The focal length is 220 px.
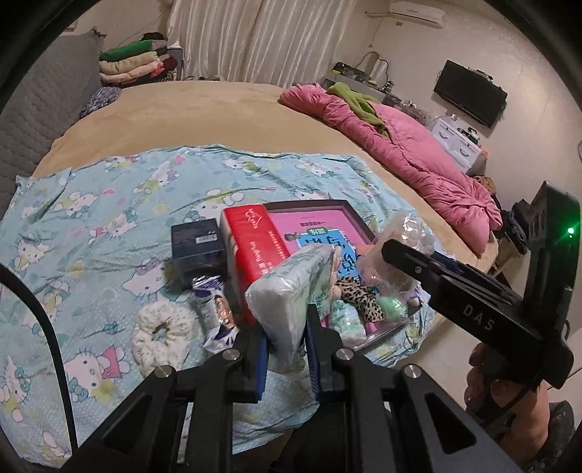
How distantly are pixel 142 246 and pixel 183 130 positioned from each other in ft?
1.668

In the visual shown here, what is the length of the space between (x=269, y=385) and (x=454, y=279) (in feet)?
0.814

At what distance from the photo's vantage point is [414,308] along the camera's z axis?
1.170 feet

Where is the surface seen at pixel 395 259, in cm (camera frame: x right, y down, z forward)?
(8.0, 0.4, 15.5)

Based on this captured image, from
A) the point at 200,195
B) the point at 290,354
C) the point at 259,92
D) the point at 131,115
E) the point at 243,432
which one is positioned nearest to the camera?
the point at 290,354

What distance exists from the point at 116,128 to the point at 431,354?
5.619ft

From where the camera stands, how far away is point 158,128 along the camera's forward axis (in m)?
0.590

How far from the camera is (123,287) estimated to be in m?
0.275

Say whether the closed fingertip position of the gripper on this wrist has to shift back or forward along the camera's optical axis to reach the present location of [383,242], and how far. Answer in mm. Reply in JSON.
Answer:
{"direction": "forward", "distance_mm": 46}

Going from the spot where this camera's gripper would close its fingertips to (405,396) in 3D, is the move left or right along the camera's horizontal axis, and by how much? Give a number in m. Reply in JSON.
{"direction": "right", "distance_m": 0.037}

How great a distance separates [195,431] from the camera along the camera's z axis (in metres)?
0.041

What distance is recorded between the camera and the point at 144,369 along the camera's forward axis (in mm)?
205

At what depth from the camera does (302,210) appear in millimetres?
477

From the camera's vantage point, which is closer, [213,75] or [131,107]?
[131,107]

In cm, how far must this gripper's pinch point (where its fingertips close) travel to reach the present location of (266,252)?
16.3

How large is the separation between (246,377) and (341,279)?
29.9 cm

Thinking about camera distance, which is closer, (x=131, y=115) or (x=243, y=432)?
(x=243, y=432)

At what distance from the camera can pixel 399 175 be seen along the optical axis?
804 mm

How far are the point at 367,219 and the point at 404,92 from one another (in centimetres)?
272.6

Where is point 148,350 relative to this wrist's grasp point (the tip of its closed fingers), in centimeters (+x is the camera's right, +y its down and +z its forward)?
(-17.2, 8.3, 8.5)

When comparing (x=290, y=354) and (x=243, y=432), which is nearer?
(x=290, y=354)

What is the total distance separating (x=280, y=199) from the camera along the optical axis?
1.672 feet

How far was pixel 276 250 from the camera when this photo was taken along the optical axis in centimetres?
29.3

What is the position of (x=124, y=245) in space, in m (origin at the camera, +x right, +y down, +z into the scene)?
(-0.293, -0.016, 0.319)

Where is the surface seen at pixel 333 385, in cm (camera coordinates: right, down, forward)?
(1.5, 4.4, 6.5)

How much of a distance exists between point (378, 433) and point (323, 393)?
0.025 metres

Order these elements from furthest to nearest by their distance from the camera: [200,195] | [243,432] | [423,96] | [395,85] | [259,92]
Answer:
[395,85] > [423,96] > [259,92] > [200,195] > [243,432]
